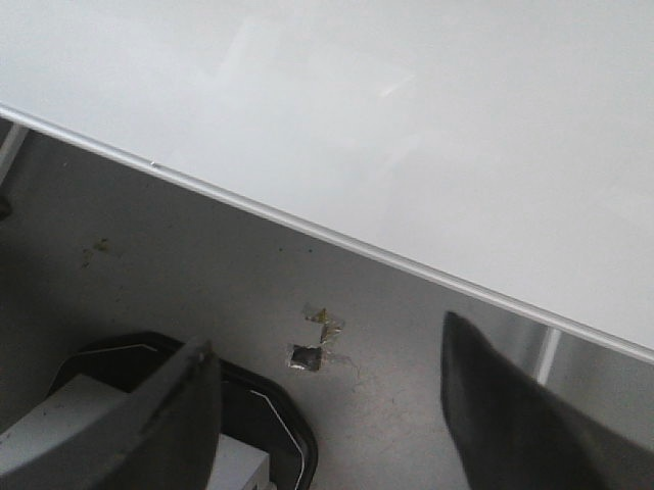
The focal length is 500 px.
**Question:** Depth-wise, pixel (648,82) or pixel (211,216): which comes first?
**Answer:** pixel (648,82)

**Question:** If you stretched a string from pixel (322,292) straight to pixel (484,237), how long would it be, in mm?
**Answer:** 761

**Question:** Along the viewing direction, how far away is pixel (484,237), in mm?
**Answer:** 397

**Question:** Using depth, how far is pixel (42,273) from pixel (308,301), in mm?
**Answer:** 609

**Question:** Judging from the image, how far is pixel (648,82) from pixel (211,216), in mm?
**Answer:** 999

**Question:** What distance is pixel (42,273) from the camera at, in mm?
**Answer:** 1156

